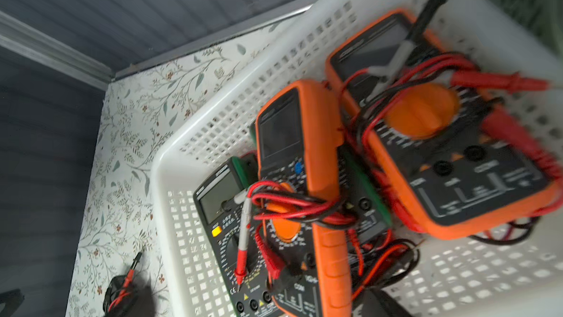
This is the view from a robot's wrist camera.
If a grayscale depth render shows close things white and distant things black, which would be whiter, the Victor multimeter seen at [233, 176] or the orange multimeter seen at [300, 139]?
The orange multimeter

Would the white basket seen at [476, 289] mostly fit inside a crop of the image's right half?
Yes

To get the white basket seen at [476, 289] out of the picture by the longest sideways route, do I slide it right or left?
Left

